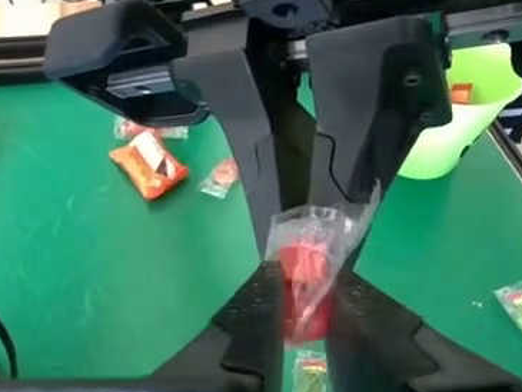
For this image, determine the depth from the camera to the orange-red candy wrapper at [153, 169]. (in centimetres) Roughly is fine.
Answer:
46cm
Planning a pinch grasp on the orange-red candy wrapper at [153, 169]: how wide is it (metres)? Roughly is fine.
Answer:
0.05m
